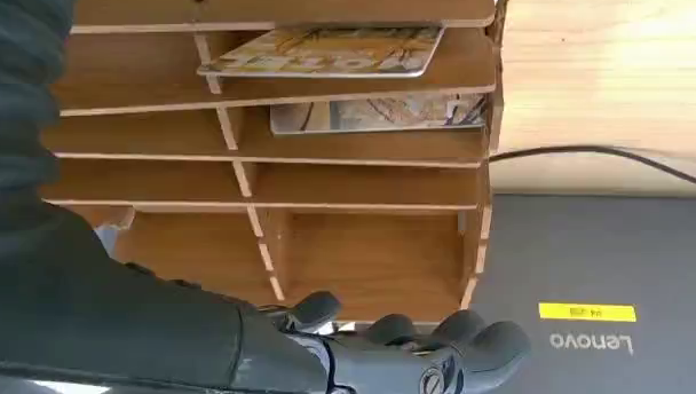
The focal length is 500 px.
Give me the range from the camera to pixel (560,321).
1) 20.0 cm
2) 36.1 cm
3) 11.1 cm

2)

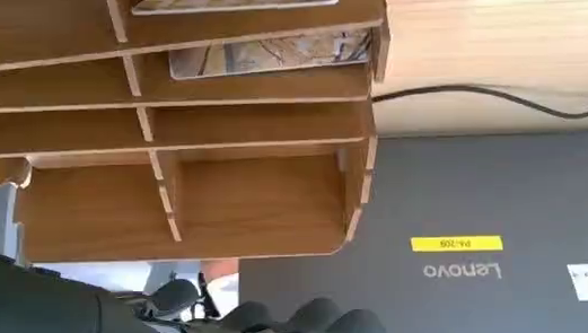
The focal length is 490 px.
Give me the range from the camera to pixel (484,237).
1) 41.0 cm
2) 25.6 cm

1)

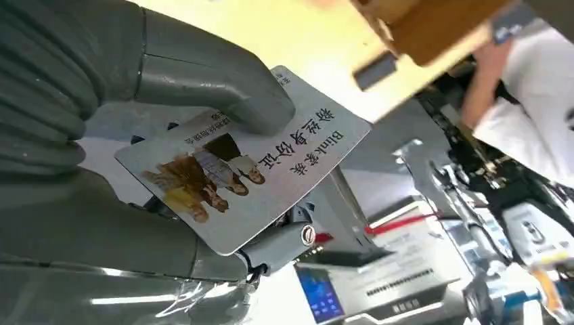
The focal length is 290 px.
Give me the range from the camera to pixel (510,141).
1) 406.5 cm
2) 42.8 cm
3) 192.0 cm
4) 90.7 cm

4)

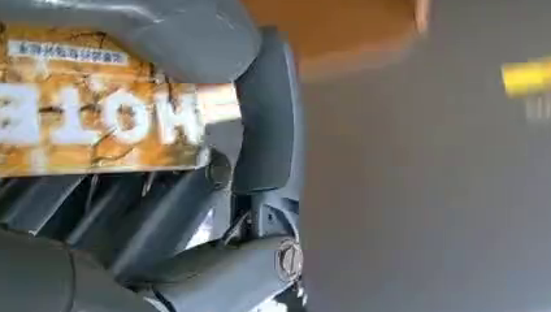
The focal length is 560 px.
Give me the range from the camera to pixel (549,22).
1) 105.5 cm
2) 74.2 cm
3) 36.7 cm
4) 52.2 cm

3)

